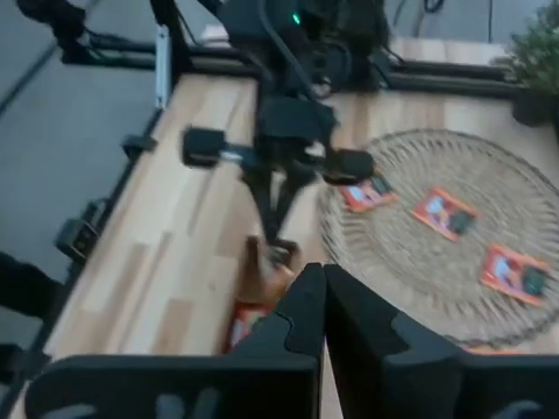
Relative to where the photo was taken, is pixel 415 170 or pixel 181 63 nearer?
pixel 415 170

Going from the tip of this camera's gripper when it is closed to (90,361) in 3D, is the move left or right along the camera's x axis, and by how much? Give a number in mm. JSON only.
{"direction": "left", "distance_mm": 30}

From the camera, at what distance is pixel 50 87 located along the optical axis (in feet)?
6.92

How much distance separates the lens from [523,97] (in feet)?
2.14

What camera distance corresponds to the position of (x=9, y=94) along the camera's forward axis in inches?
82.51

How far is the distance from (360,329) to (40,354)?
0.56 metres

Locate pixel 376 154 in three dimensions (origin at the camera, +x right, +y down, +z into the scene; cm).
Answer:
(16.7, -9.5, 64.9)

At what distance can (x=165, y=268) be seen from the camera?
0.56 metres

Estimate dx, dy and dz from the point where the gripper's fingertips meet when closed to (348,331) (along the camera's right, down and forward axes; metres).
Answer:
(0.002, 0.005, -0.032)

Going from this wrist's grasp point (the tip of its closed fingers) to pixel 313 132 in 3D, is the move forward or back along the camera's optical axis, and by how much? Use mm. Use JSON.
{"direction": "forward", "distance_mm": 211}

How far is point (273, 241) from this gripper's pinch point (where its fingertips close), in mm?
257

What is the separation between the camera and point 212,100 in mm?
750

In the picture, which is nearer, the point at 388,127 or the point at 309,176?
the point at 309,176

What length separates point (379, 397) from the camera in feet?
0.20

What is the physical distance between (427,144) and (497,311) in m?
0.30

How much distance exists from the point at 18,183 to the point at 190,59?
140.2 cm

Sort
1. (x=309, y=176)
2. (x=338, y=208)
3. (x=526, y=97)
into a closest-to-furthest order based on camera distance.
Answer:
(x=309, y=176), (x=338, y=208), (x=526, y=97)

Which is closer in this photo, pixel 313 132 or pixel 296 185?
pixel 313 132

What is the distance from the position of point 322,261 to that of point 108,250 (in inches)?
12.64

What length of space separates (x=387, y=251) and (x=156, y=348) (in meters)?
0.34

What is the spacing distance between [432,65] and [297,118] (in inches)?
22.13

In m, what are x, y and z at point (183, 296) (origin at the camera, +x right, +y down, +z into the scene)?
(-0.134, 0.121, 0.529)

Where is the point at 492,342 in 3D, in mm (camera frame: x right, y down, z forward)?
(268, 168, 468)

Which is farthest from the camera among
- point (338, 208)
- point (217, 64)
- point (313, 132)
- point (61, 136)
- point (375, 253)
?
point (61, 136)

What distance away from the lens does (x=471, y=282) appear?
1.677ft

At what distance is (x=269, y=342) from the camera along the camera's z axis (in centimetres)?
6.2

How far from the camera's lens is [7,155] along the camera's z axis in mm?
1846
